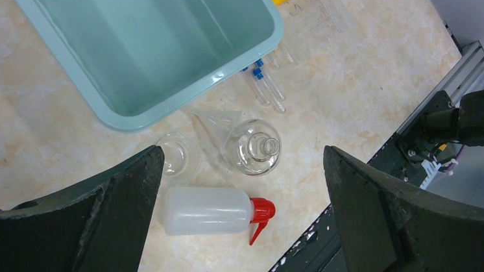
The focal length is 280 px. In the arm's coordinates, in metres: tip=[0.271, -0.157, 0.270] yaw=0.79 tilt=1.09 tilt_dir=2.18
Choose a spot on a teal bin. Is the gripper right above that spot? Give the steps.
Teal bin: at (152, 26)
Spot straight below the gripper: (180, 163)
Error right in the image ≈ -0.050 m
Error up in the image ≈ 0.190 m
Image right, in the arm's axes = (cos(yaw), sin(yaw)) = (cos(0.79), sin(0.79)) = (0.704, 0.710)
Image up, in the arm's axes = (-sin(yaw), cos(yaw)) = (-0.710, 0.704)
Move = error right × image right + error up × image up = -0.050 × (0.704, 0.710) + 0.190 × (-0.710, 0.704) = (-0.170, 0.098) m
New position = tip + move = (0.271, -0.157) + (-0.170, 0.098) = (0.101, -0.059) m
Distance to move = √((-0.170)² + 0.098²) = 0.196 m
Lined up (within 0.02 m)? 0.196 ≥ 0.02, so no
